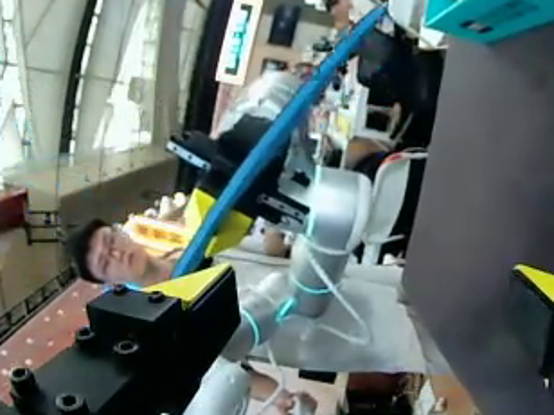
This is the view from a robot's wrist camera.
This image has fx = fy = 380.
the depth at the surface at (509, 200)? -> Roughly 0.52 metres.
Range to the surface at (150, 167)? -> Roughly 7.36 metres.
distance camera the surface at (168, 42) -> That's 6.48 metres.
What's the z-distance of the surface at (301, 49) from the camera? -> Roughly 6.28 metres.
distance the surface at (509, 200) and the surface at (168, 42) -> 7.13 metres
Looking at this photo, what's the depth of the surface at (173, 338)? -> Estimated at 0.09 metres.
